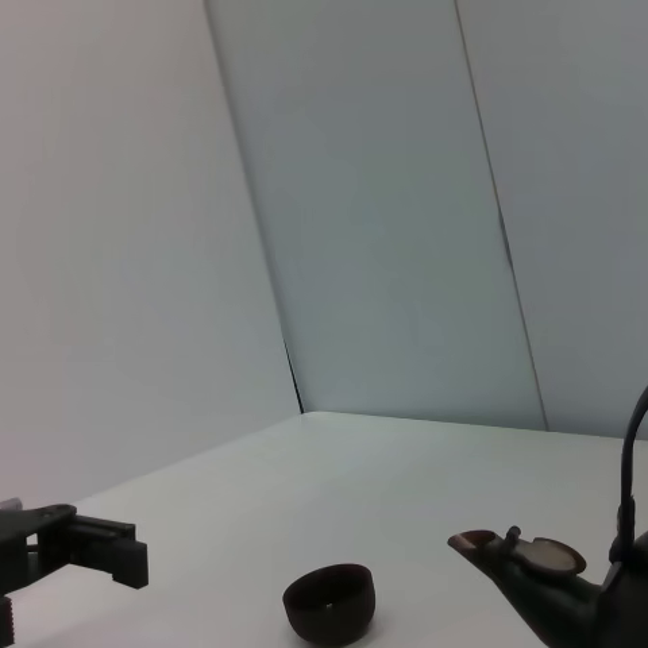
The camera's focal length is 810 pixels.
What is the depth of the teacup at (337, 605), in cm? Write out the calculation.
Actual size ≈ 4.8 cm
Opposite edges: (286, 614), (374, 599)
Size in the image = √((374 − 286)² + (614 − 599)²) = 89 px
Depth = focal length × actual size / size in the image = 810 × 4.8 / 89 = 43.7 cm
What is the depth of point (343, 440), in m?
0.873
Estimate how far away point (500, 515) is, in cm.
58.0
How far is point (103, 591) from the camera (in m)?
0.605
